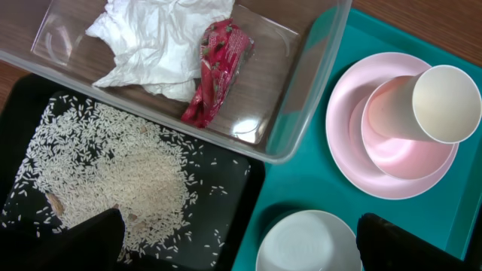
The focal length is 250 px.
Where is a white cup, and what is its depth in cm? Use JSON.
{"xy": [433, 105], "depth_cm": 26.1}
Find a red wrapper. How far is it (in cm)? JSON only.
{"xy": [219, 71], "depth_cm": 24.8}
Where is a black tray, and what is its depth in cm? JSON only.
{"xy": [226, 196], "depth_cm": 30.1}
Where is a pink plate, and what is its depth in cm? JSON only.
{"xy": [354, 165], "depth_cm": 31.2}
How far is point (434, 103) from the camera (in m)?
0.26
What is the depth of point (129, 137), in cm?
28.7
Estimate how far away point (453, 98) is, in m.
0.25
